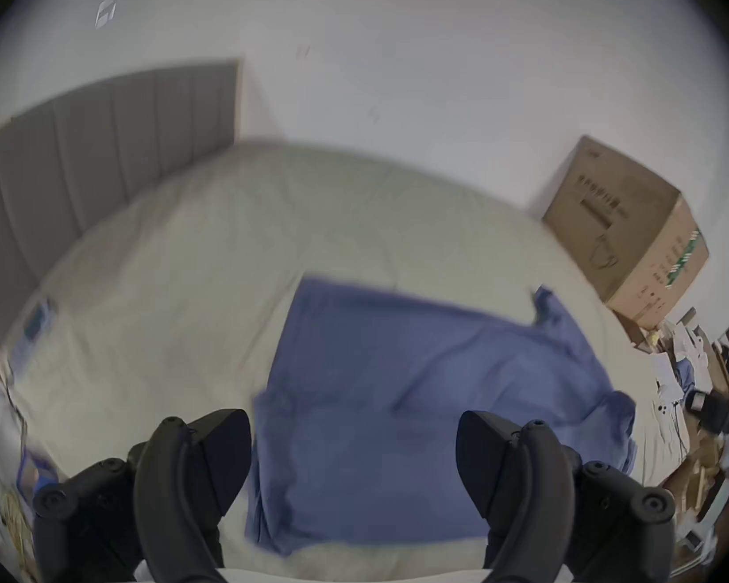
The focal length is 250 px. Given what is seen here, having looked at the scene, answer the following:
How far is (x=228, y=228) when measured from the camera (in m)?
0.42

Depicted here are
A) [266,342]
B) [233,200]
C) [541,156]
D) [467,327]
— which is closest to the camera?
[266,342]

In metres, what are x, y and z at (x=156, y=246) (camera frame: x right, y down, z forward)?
(-0.381, -0.088, 0.354)

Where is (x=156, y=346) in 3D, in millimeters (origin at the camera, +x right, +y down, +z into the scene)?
(-261, 67, 239)

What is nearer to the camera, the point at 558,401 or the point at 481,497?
the point at 481,497

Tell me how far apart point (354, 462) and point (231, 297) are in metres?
0.26

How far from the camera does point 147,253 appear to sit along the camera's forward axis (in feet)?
1.11

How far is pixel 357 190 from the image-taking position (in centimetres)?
64.8

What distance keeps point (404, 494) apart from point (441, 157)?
1.12m

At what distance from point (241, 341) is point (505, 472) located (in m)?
0.29

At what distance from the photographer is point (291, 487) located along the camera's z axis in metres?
0.18

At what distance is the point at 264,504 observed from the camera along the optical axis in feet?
0.51

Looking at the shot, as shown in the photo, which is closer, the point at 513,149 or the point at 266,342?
the point at 266,342

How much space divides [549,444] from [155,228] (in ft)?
2.00

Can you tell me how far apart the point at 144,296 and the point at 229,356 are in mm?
187

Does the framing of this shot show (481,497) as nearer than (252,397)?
Yes

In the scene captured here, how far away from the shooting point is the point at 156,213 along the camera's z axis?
421 mm

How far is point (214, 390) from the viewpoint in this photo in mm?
228

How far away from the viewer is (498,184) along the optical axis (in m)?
0.99

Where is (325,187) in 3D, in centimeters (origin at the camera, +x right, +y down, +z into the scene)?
(-10.1, -27.4, 62.4)

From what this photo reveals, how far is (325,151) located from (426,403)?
3.127 feet

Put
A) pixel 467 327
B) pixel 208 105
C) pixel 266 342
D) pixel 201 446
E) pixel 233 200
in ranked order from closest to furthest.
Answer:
pixel 201 446 → pixel 266 342 → pixel 467 327 → pixel 233 200 → pixel 208 105

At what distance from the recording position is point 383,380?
28.2 centimetres
